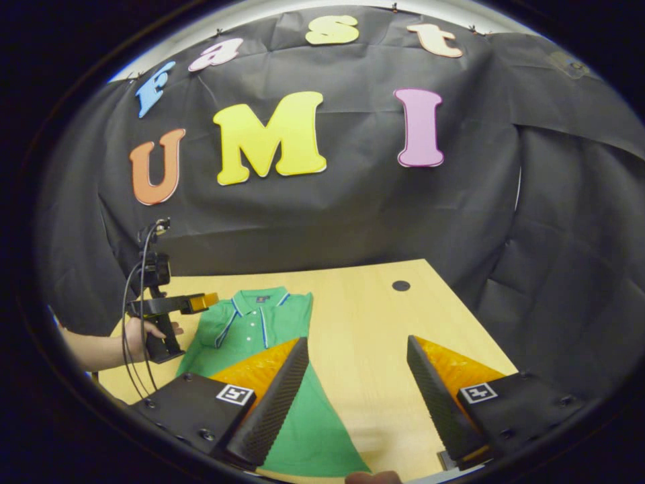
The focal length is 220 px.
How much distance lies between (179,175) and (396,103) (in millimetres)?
758

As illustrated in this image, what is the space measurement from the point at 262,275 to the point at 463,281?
2.613ft

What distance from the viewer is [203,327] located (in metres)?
0.47

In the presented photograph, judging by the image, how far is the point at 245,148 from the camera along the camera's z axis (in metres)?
0.58

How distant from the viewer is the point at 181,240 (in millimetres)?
686

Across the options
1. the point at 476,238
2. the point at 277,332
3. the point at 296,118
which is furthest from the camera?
the point at 476,238

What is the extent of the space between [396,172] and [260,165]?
1.349 ft

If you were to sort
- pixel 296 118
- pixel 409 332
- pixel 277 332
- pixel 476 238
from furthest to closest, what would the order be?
1. pixel 476 238
2. pixel 296 118
3. pixel 277 332
4. pixel 409 332

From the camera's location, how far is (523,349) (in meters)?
0.48

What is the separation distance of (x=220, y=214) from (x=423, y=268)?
71.3 cm

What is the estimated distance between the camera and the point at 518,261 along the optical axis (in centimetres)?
56.8

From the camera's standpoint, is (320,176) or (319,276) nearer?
(320,176)

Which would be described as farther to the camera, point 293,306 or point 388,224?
point 388,224

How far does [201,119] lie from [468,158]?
0.92 metres

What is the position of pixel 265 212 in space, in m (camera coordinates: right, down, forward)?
(-0.183, -0.106, 0.658)

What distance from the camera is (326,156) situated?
0.59m

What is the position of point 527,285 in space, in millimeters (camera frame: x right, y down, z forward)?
(763, 185, 523)

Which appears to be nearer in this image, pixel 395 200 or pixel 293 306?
pixel 293 306

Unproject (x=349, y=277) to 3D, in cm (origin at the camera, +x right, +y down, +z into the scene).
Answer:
(8.3, 13.0, 67.6)

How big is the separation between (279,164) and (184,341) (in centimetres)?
62.5

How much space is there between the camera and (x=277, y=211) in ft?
2.15

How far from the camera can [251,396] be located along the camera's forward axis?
6.5cm

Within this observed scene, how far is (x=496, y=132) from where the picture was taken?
0.47 meters
